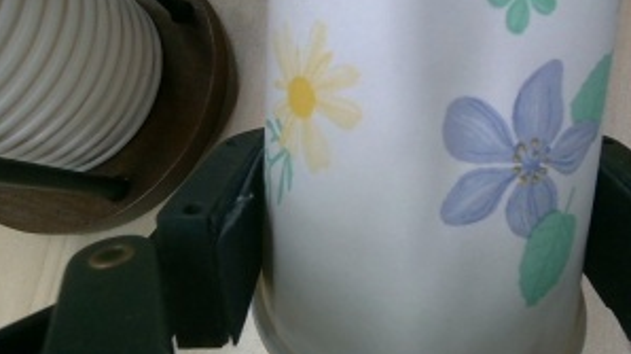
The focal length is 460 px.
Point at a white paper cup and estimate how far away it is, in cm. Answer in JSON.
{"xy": [430, 130], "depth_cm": 5.1}
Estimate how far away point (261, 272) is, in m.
0.078
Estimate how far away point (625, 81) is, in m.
0.151
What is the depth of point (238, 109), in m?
0.165
